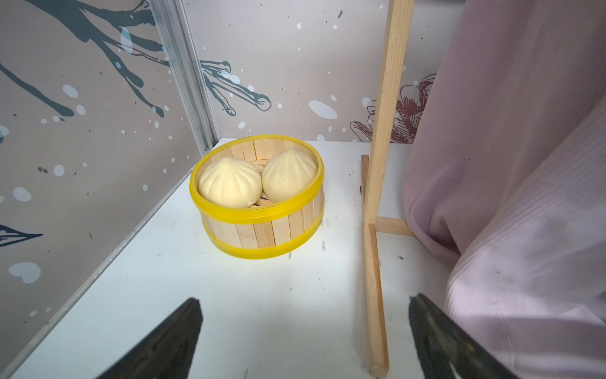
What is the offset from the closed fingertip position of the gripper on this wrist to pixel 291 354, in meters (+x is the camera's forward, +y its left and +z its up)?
(0.075, 0.008, -0.077)

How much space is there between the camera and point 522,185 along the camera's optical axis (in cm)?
10.4

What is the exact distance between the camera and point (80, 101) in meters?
0.264

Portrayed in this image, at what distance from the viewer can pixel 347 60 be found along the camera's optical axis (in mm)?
409

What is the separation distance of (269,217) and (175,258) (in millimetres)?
127

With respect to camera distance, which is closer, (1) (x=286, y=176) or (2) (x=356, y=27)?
(1) (x=286, y=176)

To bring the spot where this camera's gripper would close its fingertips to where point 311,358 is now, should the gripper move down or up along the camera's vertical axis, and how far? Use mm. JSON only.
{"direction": "down", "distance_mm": 78}

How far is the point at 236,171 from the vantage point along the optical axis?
25.1 cm

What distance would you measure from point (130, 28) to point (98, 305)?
1.172 ft

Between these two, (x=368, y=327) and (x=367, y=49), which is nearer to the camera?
(x=368, y=327)

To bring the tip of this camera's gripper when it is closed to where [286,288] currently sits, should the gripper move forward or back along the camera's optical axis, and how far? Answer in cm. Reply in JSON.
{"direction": "forward", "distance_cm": 11.7}

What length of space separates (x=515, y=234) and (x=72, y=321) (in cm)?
34.5

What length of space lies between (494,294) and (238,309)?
7.87 inches

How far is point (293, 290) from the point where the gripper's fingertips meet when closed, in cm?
12.4

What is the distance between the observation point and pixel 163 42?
1.257 feet

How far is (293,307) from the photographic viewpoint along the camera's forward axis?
19.8cm

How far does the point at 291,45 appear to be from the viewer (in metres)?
0.403

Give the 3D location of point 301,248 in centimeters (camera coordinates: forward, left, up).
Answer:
(24.7, 0.0, -6.8)

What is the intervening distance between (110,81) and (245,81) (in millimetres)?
220

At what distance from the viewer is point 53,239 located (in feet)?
0.796

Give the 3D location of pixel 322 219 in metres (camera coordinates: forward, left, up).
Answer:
(0.276, -0.027, -0.041)

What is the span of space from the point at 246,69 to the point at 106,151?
274 millimetres

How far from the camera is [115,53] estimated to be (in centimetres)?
30.3

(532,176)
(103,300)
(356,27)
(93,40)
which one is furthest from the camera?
(356,27)

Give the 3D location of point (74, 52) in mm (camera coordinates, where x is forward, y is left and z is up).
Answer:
(255, 274, 149)

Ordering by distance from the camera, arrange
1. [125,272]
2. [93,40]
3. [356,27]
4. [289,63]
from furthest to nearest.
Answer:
[289,63] > [356,27] > [93,40] > [125,272]

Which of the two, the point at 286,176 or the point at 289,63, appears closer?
the point at 286,176
